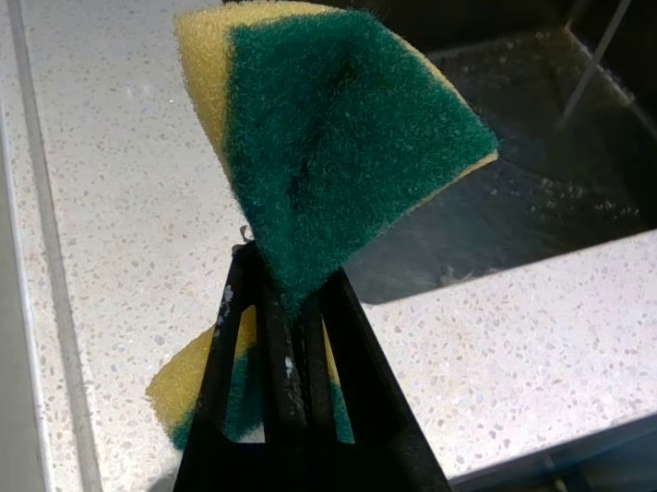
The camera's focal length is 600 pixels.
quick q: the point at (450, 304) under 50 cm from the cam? yep
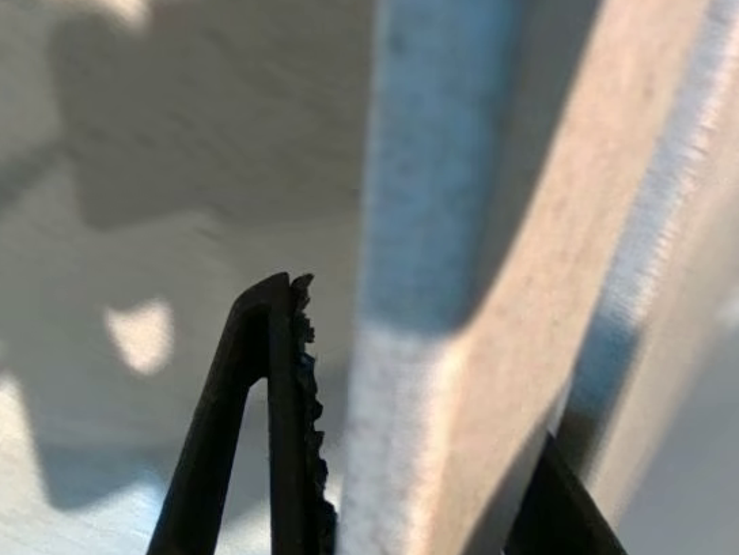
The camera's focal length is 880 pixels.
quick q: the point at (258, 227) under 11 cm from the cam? nope
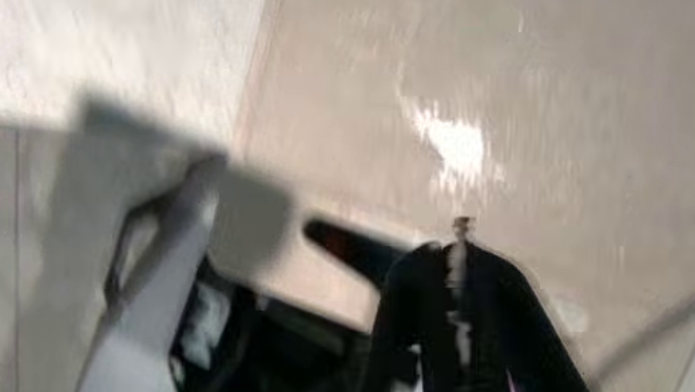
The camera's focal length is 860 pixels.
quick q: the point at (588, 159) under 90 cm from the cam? yep
